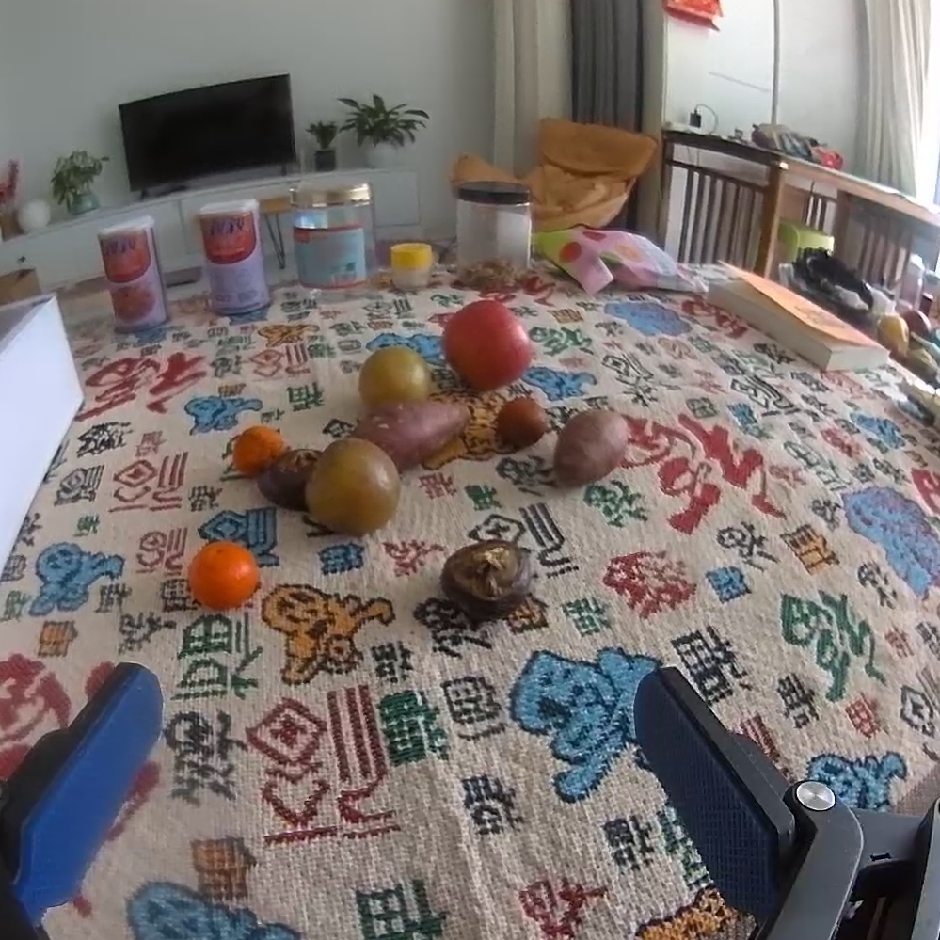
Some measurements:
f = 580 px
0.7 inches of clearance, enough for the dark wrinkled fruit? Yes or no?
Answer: no
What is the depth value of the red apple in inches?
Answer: 15.4 inches
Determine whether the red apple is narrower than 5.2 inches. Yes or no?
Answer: yes
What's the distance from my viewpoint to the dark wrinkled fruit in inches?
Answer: 9.7 inches
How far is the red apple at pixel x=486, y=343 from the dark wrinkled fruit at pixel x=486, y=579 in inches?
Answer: 8.1 inches
